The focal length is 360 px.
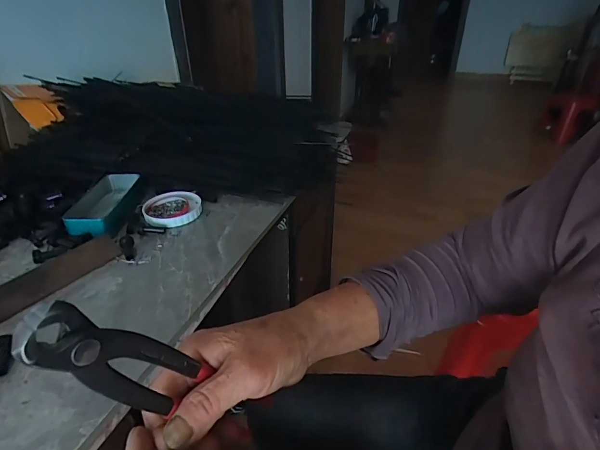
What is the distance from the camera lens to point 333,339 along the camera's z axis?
0.281 m

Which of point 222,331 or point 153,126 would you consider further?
point 153,126

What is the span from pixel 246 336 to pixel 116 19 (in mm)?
1368

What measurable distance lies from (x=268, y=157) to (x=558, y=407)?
0.527m

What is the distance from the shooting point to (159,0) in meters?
1.195

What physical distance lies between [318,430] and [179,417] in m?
0.352

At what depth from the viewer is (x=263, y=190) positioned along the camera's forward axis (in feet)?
2.061

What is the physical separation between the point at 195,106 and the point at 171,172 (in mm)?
183

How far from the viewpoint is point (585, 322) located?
206 mm

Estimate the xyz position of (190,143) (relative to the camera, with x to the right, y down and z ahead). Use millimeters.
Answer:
(-209, -156, 688)

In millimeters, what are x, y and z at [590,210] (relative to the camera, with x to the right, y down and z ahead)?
(165, -8, 204)

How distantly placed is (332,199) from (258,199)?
0.214 metres

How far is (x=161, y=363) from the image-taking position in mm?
197

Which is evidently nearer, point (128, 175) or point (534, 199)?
point (534, 199)

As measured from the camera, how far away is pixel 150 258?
488 millimetres

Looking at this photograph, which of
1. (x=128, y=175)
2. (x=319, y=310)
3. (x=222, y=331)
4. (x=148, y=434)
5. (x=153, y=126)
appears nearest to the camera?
(x=148, y=434)

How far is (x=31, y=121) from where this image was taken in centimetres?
75.8

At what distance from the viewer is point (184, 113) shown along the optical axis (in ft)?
2.392

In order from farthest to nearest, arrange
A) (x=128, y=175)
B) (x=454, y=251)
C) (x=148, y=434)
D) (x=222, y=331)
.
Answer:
(x=128, y=175) > (x=454, y=251) > (x=222, y=331) > (x=148, y=434)

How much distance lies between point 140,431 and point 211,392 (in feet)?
0.140

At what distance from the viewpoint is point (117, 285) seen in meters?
0.443

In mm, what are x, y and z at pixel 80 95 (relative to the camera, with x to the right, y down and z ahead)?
(-473, -280, 776)

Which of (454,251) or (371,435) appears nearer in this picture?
(454,251)
